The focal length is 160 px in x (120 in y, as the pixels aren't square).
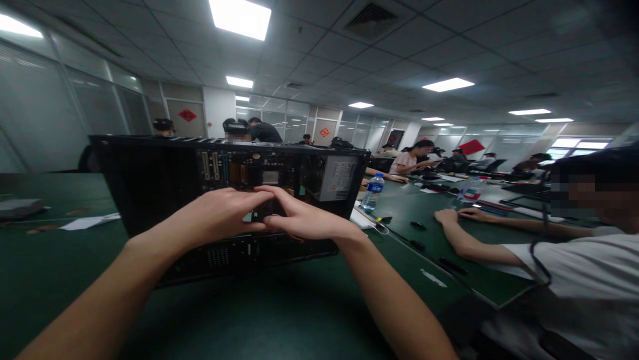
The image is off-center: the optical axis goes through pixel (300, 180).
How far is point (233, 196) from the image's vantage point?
0.675 feet

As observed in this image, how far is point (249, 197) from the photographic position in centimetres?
21.3

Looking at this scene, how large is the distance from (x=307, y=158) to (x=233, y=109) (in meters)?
5.687

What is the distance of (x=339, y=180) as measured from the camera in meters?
0.338

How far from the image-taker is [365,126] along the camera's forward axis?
7.299 meters

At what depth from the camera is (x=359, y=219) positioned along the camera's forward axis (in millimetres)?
591

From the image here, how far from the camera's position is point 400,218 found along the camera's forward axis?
2.367ft

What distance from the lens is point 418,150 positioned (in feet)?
6.509

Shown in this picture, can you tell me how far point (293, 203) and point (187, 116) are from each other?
21.124 feet

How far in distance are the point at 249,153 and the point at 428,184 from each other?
1.602m

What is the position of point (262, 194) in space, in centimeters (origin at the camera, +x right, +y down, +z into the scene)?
(-5.5, 2.7, 22.7)

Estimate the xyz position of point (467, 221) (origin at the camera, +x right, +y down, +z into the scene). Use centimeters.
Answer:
(81.6, 26.3, 75.5)

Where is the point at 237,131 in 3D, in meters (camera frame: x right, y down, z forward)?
(-0.410, -0.425, 1.025)

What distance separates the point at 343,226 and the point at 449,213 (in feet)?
2.590

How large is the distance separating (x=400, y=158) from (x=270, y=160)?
223.8cm

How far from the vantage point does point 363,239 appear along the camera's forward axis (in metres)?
0.213

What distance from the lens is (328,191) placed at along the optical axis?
1.124 ft
